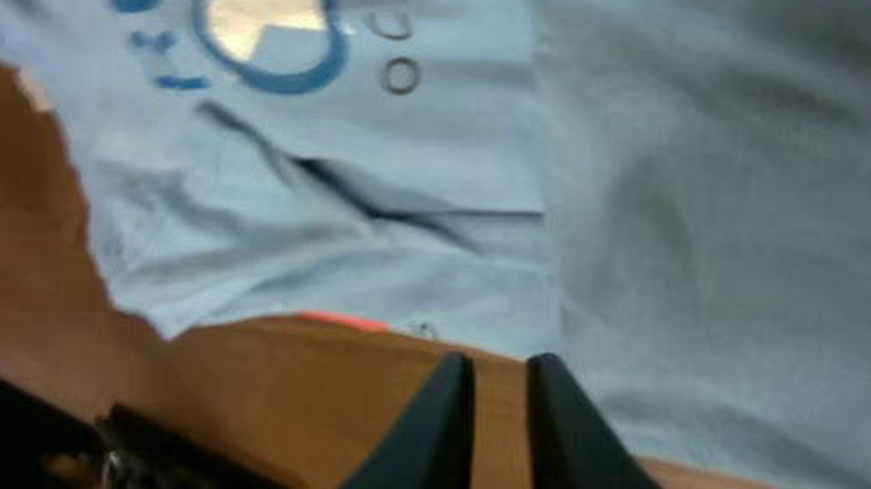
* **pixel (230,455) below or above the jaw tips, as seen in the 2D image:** below
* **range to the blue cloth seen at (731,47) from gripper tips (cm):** 11.1
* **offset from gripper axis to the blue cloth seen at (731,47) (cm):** right by 6.3 / up by 4.0
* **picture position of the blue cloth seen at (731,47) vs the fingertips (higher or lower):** higher
